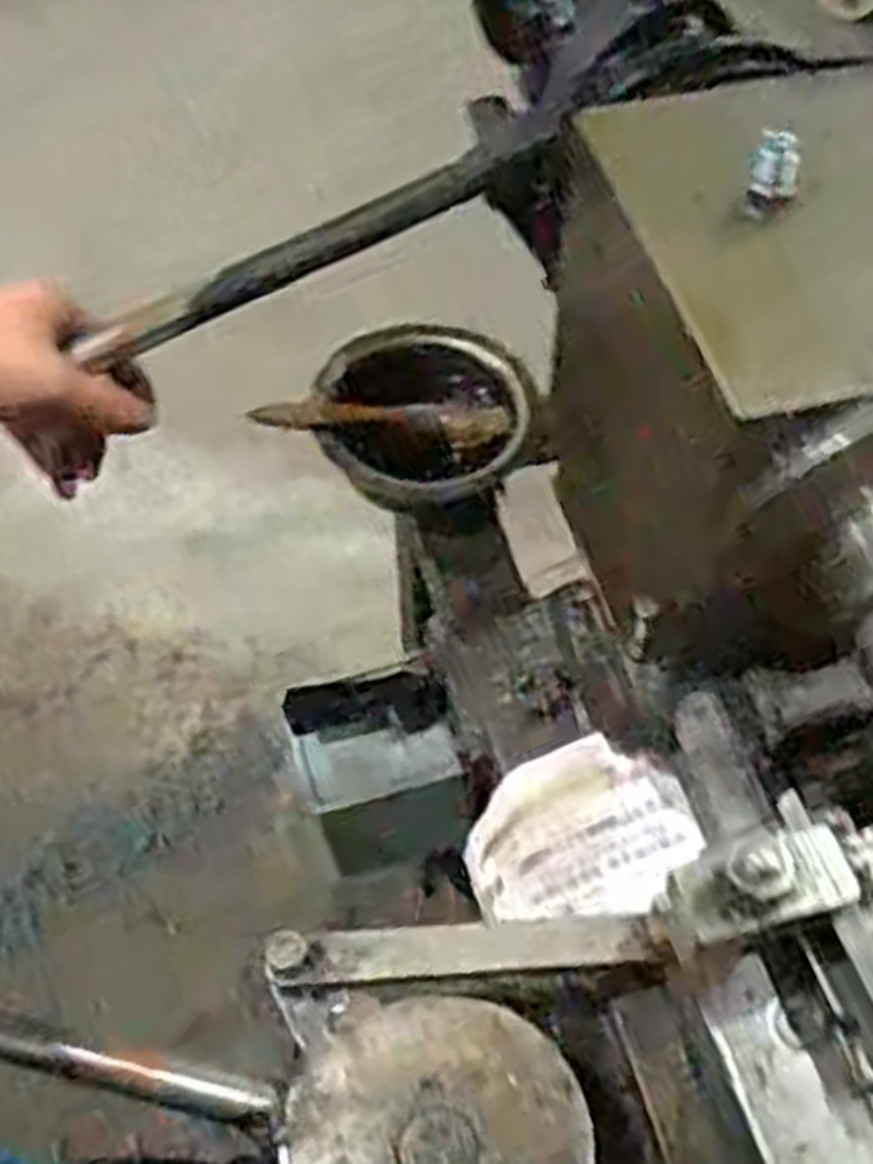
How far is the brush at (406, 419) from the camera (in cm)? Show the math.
Edge pixels: (249, 415), (518, 429)
True size across the line of sight: about 15.7 cm
Size in the image = sqrt((518 - 249)^2 + (429 - 415)^2) = 269 px
Focal length: about 1250 px
Distance from the camera = focal length * true size / size in the image = 1250 * 15.7 / 269 = 73.0 cm
